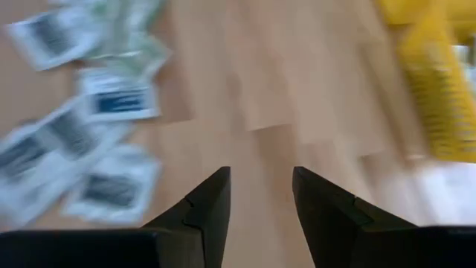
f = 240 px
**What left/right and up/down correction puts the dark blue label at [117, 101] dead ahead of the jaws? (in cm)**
10.7 centimetres left / 1.4 centimetres up

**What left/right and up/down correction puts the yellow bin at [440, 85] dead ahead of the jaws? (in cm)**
17.1 centimetres right / 2.0 centimetres up

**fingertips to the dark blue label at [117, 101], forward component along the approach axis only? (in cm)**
8.5 centimetres

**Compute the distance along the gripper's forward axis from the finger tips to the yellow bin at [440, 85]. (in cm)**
12.5 centimetres

